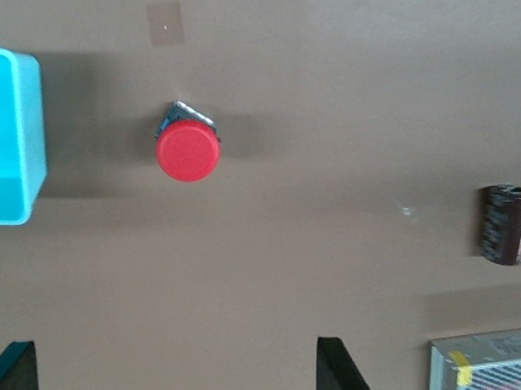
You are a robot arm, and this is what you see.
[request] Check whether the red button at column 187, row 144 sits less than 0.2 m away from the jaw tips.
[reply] Yes.
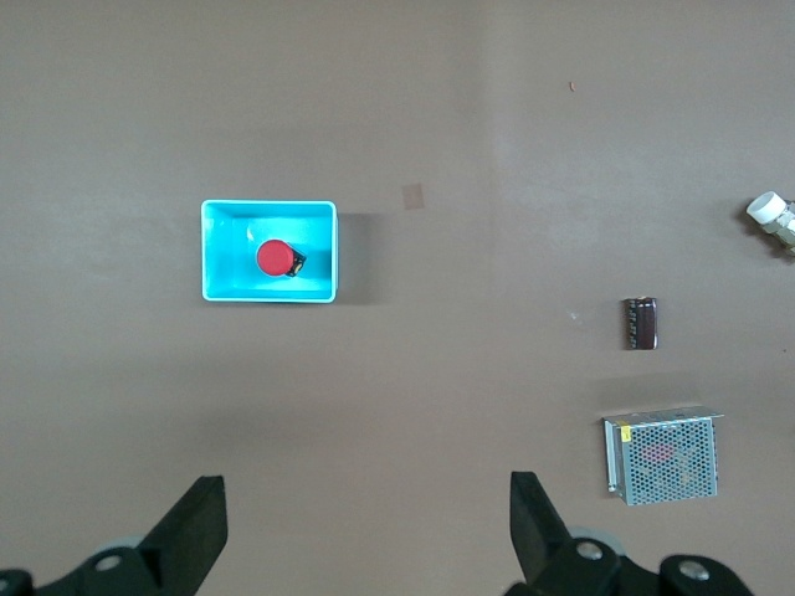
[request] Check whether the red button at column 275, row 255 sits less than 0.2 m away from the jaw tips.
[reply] No.
